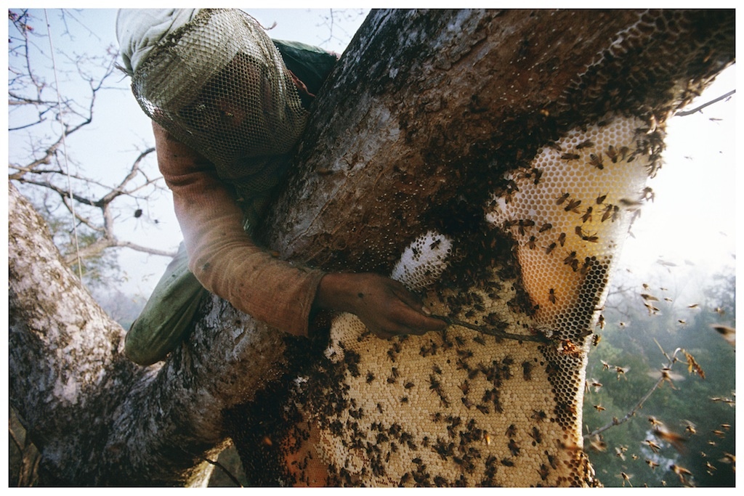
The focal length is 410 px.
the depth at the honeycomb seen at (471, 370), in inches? 23.6 inches.
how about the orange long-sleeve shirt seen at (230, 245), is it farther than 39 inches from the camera No.
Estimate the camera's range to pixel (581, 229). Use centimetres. 50.3 centimetres.
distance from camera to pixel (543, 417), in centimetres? 55.4 centimetres.
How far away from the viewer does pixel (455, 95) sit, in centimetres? 49.3 centimetres.
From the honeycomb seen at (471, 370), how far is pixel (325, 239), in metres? 0.288 metres.
